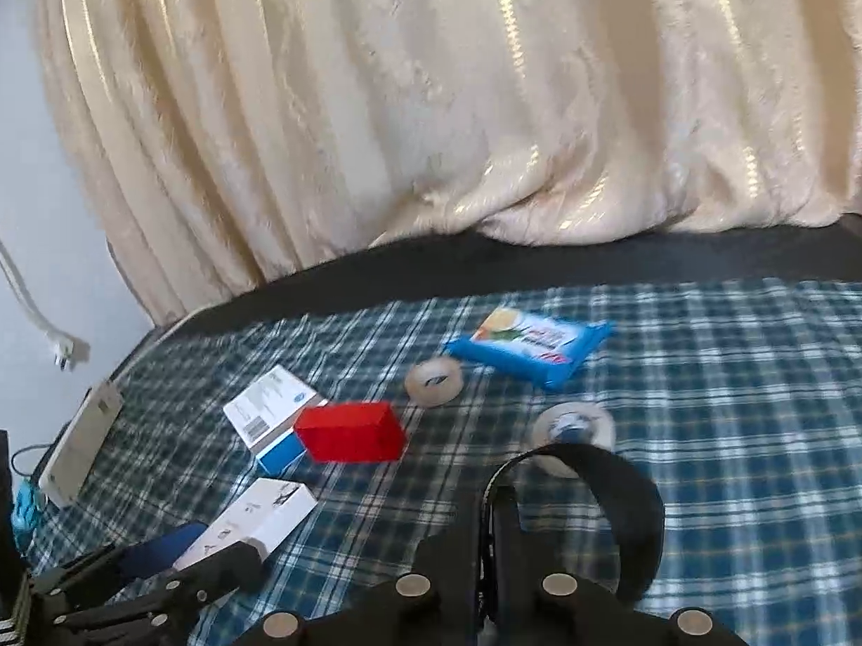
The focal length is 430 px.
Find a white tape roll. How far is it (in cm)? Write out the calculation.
Pixel: (435, 383)
Edges: (407, 391), (461, 373)
Span in the image = √((461 - 407)² + (391 - 373)²) = 57 px
Physical span ≈ 3.8 cm
Distance from the camera = focal length · physical span / span in the image = 430 · 3.8 / 57 = 28.7 cm
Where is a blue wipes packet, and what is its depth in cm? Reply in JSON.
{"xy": [524, 345], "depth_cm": 27.3}
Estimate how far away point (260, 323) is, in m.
0.46
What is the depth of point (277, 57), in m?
0.37
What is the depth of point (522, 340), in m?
0.28
